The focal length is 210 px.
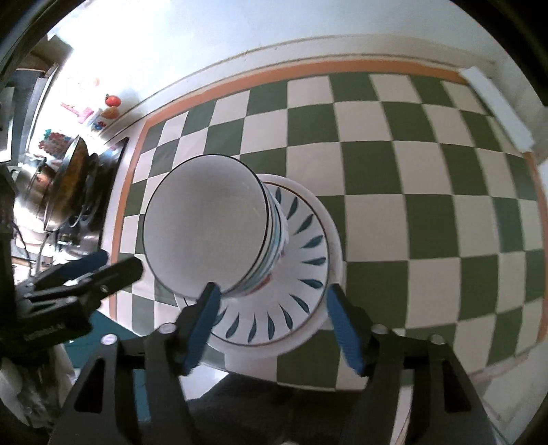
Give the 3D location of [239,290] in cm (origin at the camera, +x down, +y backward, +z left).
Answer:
(4.1, -14.4, 2.3)

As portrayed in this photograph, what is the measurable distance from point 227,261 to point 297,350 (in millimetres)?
152

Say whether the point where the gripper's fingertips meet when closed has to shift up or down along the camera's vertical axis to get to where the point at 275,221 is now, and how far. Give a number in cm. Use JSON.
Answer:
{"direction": "up", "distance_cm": 4.4}

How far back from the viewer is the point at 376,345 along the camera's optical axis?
0.07 meters

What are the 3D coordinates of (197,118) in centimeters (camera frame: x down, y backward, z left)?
(-22.6, -36.3, 15.2)

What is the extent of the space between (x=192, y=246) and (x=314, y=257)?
115mm

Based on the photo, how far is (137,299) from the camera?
0.32m

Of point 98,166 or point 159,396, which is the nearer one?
point 159,396

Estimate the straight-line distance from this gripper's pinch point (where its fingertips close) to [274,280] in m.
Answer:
0.10

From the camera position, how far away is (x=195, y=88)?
0.39m

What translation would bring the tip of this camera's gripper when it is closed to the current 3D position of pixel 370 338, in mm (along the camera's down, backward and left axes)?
(7, 58, -38)

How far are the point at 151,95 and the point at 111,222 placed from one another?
34.1 cm

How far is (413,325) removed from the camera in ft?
0.60

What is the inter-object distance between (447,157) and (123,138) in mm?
753

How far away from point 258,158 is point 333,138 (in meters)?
0.11

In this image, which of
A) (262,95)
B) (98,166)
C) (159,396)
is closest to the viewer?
(159,396)

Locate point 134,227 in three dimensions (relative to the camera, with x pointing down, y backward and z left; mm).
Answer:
(-9, -361, 278)

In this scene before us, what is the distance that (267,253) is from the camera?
0.14 meters

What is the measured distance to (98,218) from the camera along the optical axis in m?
0.43

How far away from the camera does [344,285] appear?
0.22 meters

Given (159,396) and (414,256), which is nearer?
(159,396)

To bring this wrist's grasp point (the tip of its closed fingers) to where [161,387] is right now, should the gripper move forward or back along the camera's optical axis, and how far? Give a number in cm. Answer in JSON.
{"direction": "back", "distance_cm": 8.3}

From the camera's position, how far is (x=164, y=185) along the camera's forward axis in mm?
162

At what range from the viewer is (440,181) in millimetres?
201

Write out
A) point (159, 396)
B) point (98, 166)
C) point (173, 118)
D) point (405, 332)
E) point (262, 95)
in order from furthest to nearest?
1. point (98, 166)
2. point (173, 118)
3. point (262, 95)
4. point (405, 332)
5. point (159, 396)

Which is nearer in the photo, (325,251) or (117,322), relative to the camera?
(325,251)

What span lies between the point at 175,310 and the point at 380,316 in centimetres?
28.3
